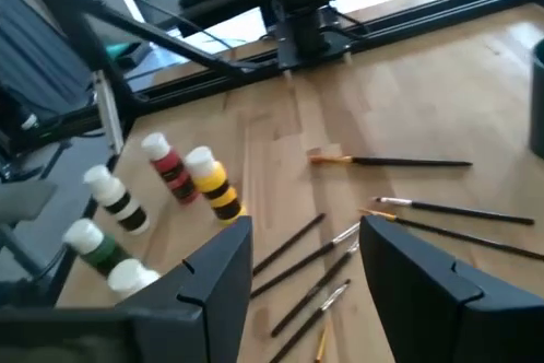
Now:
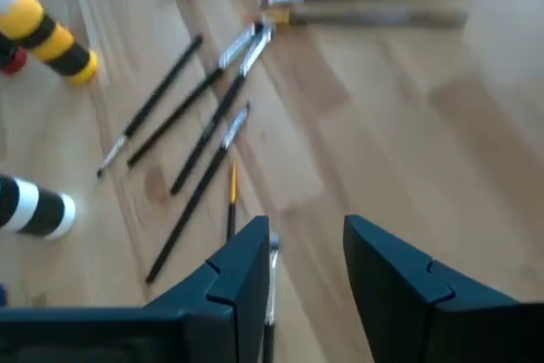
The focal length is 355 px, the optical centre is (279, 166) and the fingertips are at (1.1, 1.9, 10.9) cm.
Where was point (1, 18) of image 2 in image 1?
[201, 179]
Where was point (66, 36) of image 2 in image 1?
[232, 195]
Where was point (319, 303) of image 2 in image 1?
out of view
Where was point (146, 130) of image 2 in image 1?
[266, 276]
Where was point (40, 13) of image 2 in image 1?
[224, 180]
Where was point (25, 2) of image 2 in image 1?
[219, 173]
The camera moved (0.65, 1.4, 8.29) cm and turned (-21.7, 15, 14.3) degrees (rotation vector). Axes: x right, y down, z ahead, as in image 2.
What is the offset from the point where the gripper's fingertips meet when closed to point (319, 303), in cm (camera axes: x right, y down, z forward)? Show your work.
Match in image 1: out of view, so can't triangulate
Depth ≈ 20.7 cm
Right of the camera = (x − centre x) × depth / focal length = (319 − 279) × 20.7 / 355 = 2.3 cm
Down from the camera = (y − centre y) × depth / focal length = (303 − 166) × 20.7 / 355 = 8.0 cm
From the fingertips = (right, down, depth) − fingertips = (2.3, 8.0, 20.7) − (1.1, 1.9, 10.9) = (1.2, 6.1, 9.8) cm
Is that point where the fingertips would close? no
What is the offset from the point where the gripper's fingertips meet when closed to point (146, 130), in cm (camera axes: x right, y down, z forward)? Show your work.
Match in image 1: (266, 276)
Lens distortion: small
Without the rotation = (266, 276) rotated by (21.7, -15, -14.3) degrees = (184, 152)
Shift in x = 184 − 146 = 38 px
Pixels from centre = 184 − 279 = -95 px
Depth = (focal length × move right − pixels from centre × move ahead) / shift = (355 × 0.65 − (-95) × 8.29) / 38 = (230.75 − (-787.55)) / 38 = 1018.3 / 38 = 26.8 cm
Right of the camera = (x − centre x) × depth / focal length = (146 − 279) × 26.8 / 355 = -10.0 cm
Down from the camera = (y − centre y) × depth / focal length = (130 − 166) × 26.8 / 355 = -2.7 cm
From the fingertips = (right, down, depth) − fingertips = (-10.0, -2.7, 26.8) − (1.1, 1.9, 10.9) = (-11.1, -4.6, 15.9) cm
Is that point where the fingertips would close? no
